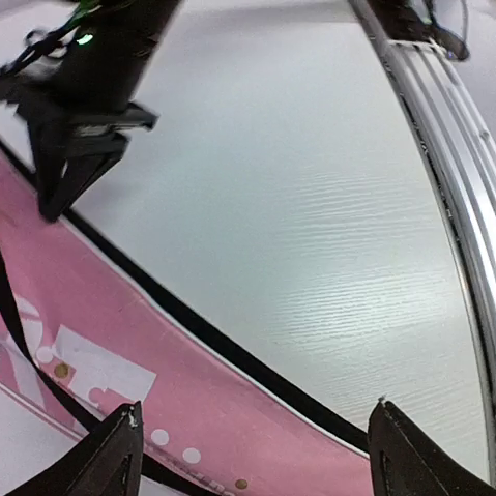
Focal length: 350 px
Prompt: Image-space vertical direction needed to move the black strap at x=155, y=470 onto the small brass rivet at x=61, y=370: up or down?
[A] down
[B] up
Response: B

Prompt: Which horizontal direction in the frame leads the small brass rivet at x=61, y=370 to the black strap at x=155, y=470?
[A] left
[B] right
Response: B

Prompt: Will the fingertips go beyond the small brass rivet at x=61, y=370 if the gripper is pushed forward 0.19 metres?
[A] No
[B] Yes
Response: B

